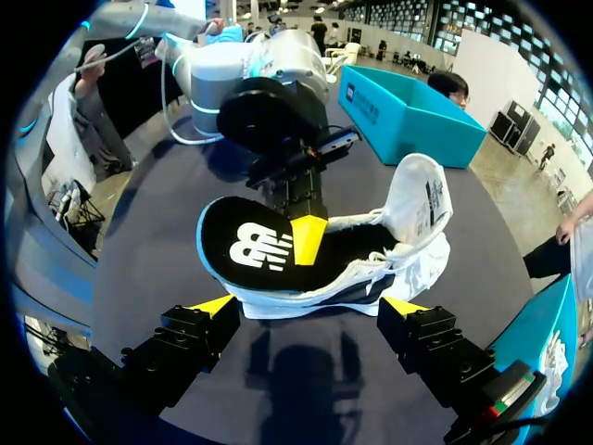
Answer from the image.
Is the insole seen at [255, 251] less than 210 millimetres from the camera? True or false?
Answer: true
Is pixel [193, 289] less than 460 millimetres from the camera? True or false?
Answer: true
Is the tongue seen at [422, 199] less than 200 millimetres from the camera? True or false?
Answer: true
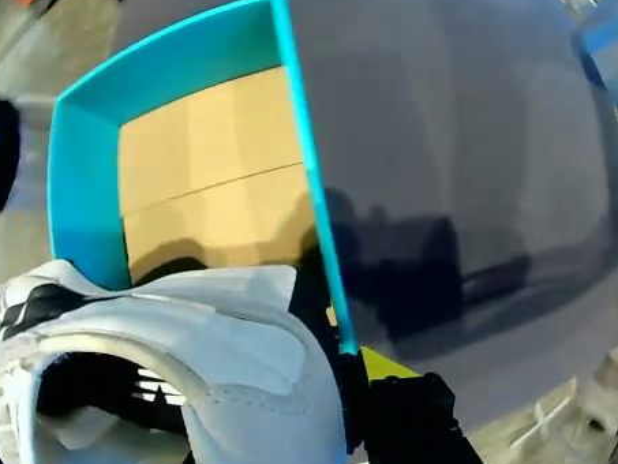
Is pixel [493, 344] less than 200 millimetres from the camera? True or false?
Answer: false
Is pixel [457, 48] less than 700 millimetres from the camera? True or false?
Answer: true
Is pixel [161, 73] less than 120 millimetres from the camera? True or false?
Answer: false
